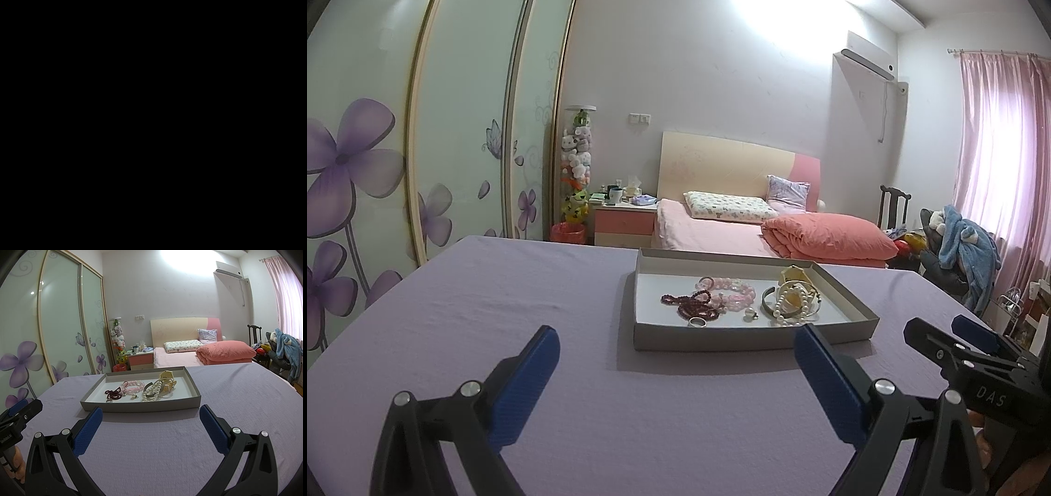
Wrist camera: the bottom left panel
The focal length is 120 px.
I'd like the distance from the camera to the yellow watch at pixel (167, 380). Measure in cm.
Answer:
36.8 centimetres
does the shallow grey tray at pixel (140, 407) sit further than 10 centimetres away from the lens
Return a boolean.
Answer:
true
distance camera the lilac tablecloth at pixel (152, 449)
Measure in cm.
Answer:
18.1 centimetres
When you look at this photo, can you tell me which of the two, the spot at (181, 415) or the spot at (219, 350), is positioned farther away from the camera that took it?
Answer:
the spot at (219, 350)
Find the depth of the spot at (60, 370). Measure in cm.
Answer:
93.7 centimetres
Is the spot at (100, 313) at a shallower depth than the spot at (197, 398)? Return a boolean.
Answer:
false
